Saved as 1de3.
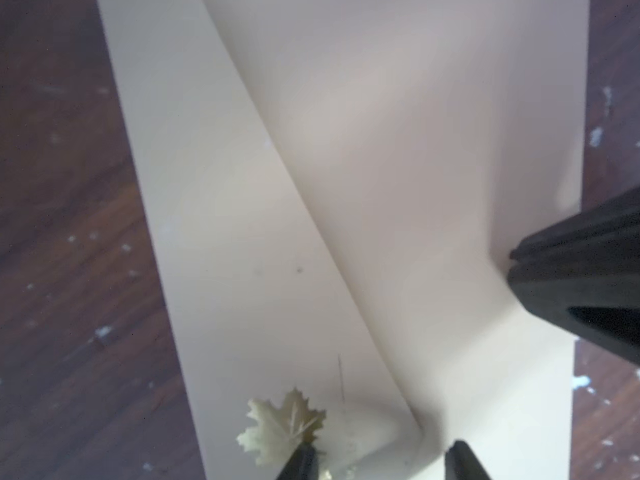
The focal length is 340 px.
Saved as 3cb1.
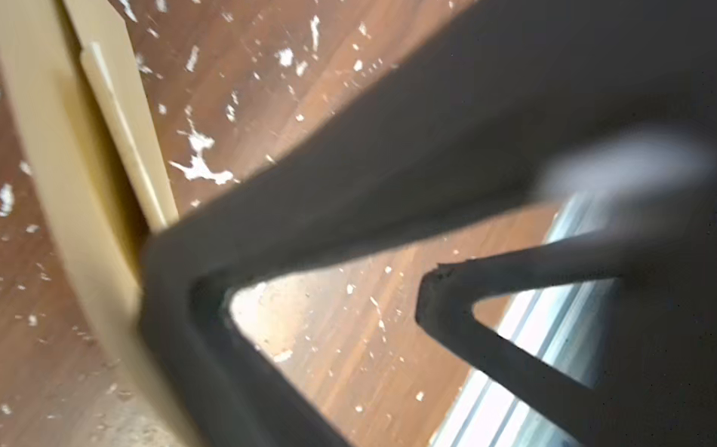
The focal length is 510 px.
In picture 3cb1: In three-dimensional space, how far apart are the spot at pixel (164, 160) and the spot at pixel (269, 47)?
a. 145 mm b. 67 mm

b

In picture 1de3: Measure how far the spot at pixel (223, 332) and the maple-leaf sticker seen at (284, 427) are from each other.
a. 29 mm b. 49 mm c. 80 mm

a

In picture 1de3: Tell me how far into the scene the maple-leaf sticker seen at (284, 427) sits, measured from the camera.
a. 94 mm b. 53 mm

a

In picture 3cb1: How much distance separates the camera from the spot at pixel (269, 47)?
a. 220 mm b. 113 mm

a

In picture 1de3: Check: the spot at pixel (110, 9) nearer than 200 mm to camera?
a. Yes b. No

a

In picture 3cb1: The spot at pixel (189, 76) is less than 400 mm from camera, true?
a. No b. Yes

b

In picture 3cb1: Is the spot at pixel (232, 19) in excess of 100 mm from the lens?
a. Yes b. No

a

